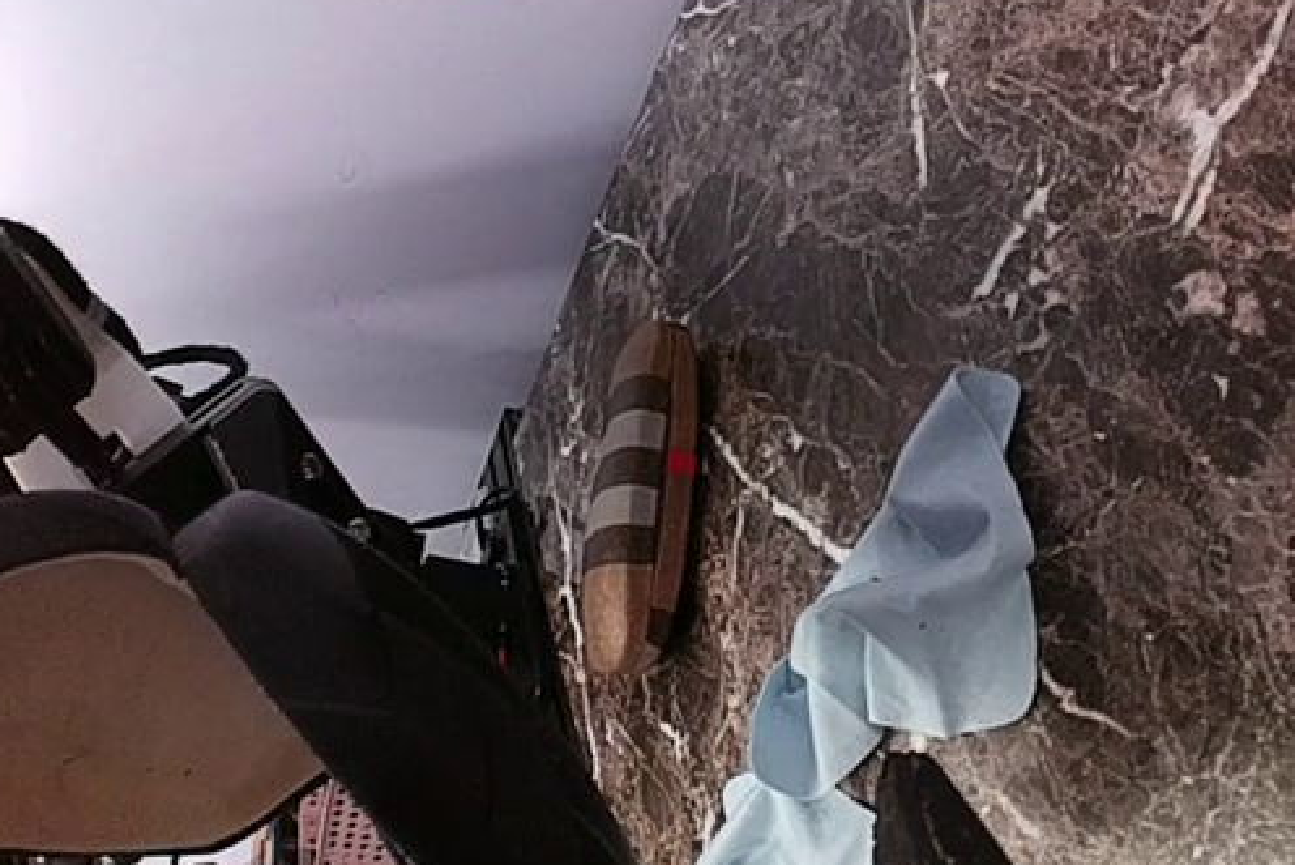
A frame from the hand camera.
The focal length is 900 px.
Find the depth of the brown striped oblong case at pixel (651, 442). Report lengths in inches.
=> It's roughly 14.6 in from the lens.
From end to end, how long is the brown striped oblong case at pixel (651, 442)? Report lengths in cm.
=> Roughly 15.0 cm at its longest.
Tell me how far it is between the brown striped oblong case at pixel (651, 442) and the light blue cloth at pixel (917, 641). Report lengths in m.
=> Around 0.182 m.
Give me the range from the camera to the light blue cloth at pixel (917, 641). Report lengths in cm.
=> The light blue cloth at pixel (917, 641) sits about 21.2 cm away.
